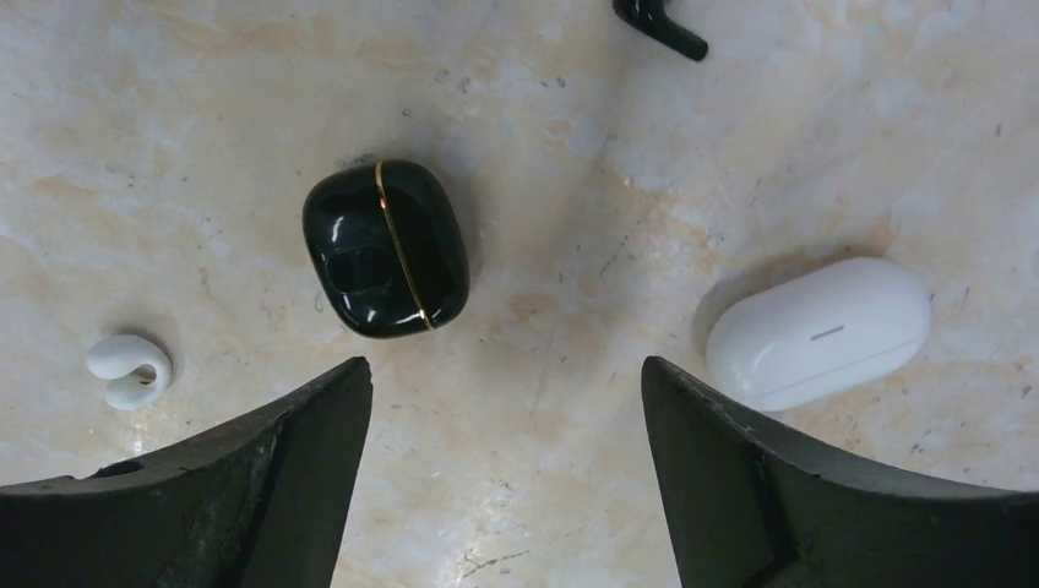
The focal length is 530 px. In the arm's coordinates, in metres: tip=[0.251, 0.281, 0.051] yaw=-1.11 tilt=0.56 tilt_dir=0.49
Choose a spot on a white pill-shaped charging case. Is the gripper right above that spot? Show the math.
White pill-shaped charging case: pixel (831, 330)
Going straight down, the gripper lands at: (509, 324)
Gap right in the image ≈ 0.097 m
Gap up in the image ≈ 0.009 m
Image right, in the arm's axes = (cos(yaw), sin(yaw)) = (cos(-1.11), sin(-1.11)) = (0.445, -0.896)
Image up, in the arm's axes = (-sin(yaw), cos(yaw)) = (0.896, 0.445)
Move = gap right × image right + gap up × image up = 0.097 × (0.445, -0.896) + 0.009 × (0.896, 0.445) = (0.051, -0.083) m
Goal = tip + move = (0.251, 0.281) + (0.051, -0.083) = (0.302, 0.198) m
Distance to move = √(0.051² + (-0.083)²) = 0.097 m
Lined up (within 0.02 m)? 0.097 ≥ 0.02, so no
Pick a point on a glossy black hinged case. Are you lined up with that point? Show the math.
Glossy black hinged case: pixel (380, 226)
Going straight down, the gripper lands at: (509, 324)
Gap right in the image ≈ -0.035 m
Gap up in the image ≈ 0.038 m
Image right, in the arm's axes = (cos(yaw), sin(yaw)) = (cos(-1.11), sin(-1.11)) = (0.445, -0.896)
Image up, in the arm's axes = (-sin(yaw), cos(yaw)) = (0.896, 0.445)
Move = gap right × image right + gap up × image up = -0.035 × (0.445, -0.896) + 0.038 × (0.896, 0.445) = (0.018, 0.048) m
Goal = tip + move = (0.251, 0.281) + (0.018, 0.048) = (0.269, 0.329) m
Distance to move = √(0.018² + 0.048²) = 0.051 m
Lined up (within 0.02 m)? 0.051 ≥ 0.02, so no
